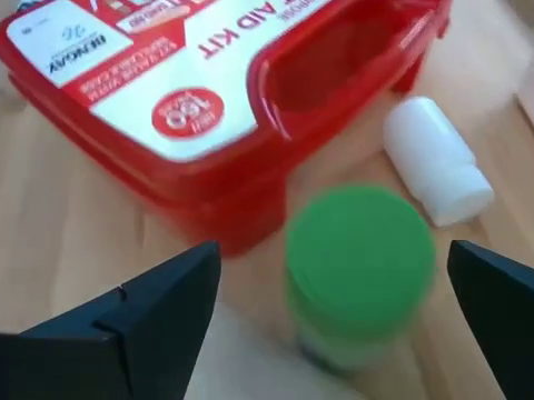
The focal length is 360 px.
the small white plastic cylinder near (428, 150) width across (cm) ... 4.0
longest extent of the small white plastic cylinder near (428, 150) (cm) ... 7.7
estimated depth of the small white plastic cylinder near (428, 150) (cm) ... 20.0
